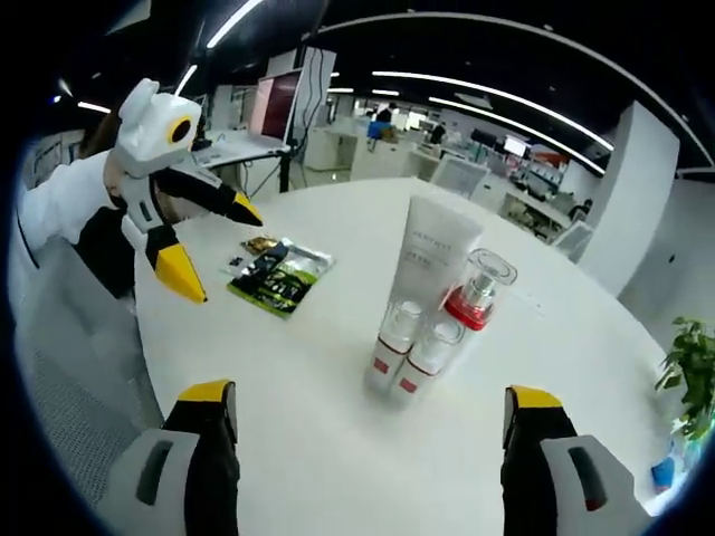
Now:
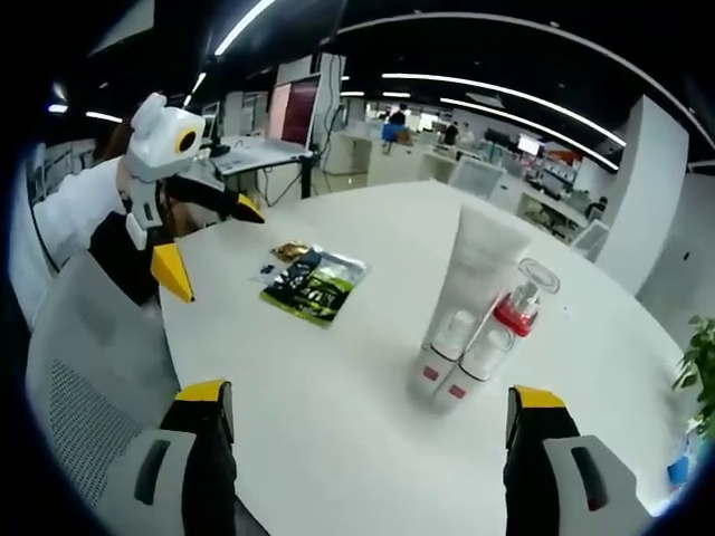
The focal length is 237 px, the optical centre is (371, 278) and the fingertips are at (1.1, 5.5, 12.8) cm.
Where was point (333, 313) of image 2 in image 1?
[294, 305]
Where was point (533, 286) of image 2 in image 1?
[486, 277]
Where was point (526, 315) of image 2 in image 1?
[480, 308]
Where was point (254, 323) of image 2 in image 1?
[219, 314]
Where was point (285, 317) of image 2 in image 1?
[249, 309]
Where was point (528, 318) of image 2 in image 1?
[482, 311]
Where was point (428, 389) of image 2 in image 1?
[381, 382]
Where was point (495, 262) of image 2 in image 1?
[446, 253]
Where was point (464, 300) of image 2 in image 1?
[414, 292]
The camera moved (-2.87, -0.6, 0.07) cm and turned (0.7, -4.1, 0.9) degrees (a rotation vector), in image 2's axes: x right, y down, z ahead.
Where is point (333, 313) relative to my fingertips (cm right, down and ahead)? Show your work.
Match in image 1: (294, 305)
Lens distortion: too large to triangulate
Depth by eye ≈ 31.1 cm
Right of the camera ≈ -5.1 cm
Down from the camera ≈ 4.7 cm
From the fingertips = (right, down, depth) - fingertips = (-5.1, 4.7, 31.1) - (1.1, 5.5, 12.8) = (-6.2, -0.8, 18.3) cm
Would the fingertips close on that exact spot? no
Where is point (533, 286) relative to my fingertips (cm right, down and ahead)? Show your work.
Match in image 1: (486, 277)
Lens distortion: too large to triangulate
Depth by eye ≈ 14.7 cm
Right of the camera ≈ 12.1 cm
Down from the camera ≈ 0.6 cm
From the fingertips = (right, down, depth) - fingertips = (12.1, 0.6, 14.7) - (1.1, 5.5, 12.8) = (11.0, -4.9, 1.9) cm
Would the fingertips close on that exact spot? no
